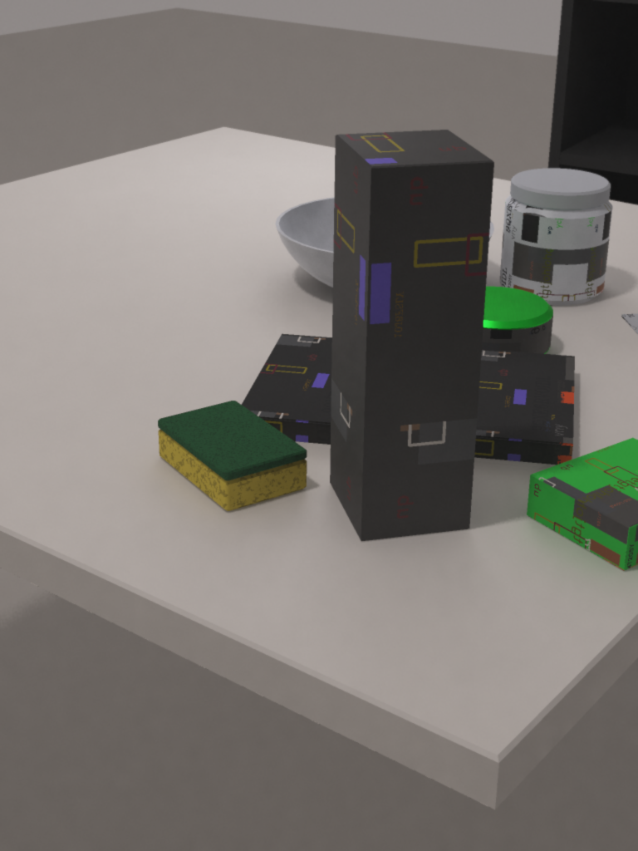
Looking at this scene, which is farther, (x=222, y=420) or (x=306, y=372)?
(x=306, y=372)

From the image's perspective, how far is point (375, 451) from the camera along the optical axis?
2.361 ft

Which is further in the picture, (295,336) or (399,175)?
(295,336)

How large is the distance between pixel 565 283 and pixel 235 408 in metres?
0.366

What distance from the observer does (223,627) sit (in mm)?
664

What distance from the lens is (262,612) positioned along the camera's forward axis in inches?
26.63

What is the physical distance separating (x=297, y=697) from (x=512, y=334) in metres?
0.405

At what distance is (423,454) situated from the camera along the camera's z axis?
727 mm

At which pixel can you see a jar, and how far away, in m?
(557,234), 1.064 m

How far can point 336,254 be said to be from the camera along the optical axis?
28.95 inches

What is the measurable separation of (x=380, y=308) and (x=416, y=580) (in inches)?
5.75

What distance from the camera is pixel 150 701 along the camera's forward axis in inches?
62.66

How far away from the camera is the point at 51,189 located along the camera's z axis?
55.22 inches

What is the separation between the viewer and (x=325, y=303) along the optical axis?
3.587 ft

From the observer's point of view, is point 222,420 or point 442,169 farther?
point 222,420

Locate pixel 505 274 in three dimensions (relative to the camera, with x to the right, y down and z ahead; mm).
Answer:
(156, -126, 1110)

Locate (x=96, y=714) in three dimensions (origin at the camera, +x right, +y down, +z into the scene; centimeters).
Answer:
(-26.3, 34.2, 156.9)

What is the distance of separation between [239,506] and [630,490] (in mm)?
224
